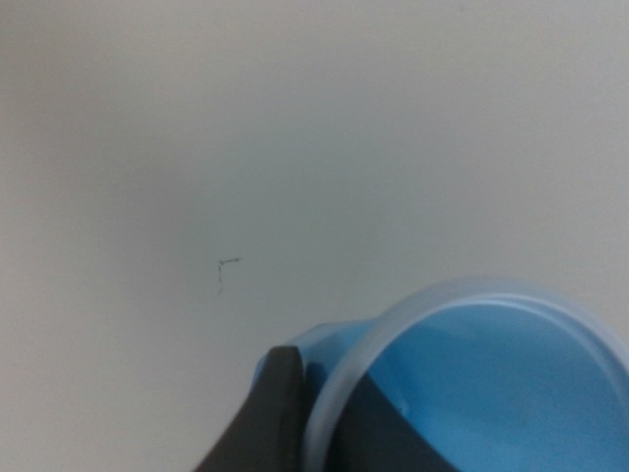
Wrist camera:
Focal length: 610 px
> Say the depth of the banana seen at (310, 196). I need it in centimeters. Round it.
banana not visible
